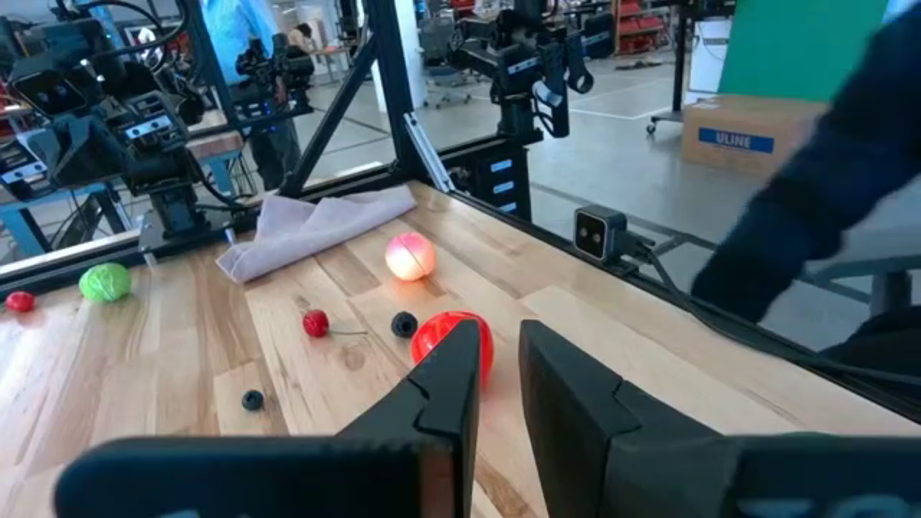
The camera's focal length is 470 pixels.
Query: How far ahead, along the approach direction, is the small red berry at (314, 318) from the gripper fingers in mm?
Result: ~272mm.
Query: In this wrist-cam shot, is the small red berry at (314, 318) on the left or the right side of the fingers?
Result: Left.
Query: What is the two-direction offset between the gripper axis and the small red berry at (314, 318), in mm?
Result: Left 143mm, then down 131mm.
